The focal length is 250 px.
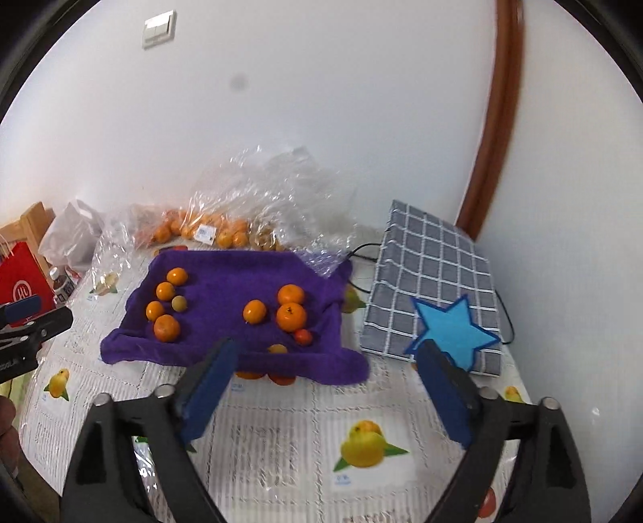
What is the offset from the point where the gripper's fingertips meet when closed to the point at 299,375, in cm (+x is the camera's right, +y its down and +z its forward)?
(-3.6, 9.5, 17.1)

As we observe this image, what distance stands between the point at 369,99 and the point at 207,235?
17.82 inches

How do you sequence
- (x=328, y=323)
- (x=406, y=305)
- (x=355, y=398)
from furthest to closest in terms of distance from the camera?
(x=406, y=305) → (x=328, y=323) → (x=355, y=398)

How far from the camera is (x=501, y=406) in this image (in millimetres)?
60

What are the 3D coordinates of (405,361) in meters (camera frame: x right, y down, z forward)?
(0.114, 0.126, 0.329)

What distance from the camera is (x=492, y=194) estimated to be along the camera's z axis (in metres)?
0.50

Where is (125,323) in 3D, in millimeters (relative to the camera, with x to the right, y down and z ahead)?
(-303, 75, 280)

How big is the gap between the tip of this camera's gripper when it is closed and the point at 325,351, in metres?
0.19

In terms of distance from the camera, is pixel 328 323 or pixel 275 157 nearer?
pixel 328 323

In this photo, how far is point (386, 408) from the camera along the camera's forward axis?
27.4 centimetres

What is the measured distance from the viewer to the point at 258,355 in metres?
0.28

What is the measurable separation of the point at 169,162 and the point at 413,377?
2.208ft

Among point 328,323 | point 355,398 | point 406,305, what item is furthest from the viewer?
point 406,305

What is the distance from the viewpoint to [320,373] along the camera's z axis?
0.948 ft

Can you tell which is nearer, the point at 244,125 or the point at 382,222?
the point at 244,125

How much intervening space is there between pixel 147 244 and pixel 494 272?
816 mm

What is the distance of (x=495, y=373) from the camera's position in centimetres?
29.0

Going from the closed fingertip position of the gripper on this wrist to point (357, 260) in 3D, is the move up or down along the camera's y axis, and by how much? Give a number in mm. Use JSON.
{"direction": "up", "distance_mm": 63}

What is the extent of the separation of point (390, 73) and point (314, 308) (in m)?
0.50

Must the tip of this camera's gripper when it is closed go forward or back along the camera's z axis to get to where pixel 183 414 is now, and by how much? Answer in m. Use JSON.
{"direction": "back", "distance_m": 0.068}

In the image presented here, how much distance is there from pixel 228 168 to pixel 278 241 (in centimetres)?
20.5

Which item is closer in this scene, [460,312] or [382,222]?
[460,312]

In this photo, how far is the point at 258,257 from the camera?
432mm

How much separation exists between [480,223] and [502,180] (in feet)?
0.45

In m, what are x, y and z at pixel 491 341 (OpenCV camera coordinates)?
(0.264, 0.109, 0.323)

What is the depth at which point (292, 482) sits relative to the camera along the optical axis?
195 millimetres

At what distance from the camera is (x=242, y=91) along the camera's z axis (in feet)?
1.30
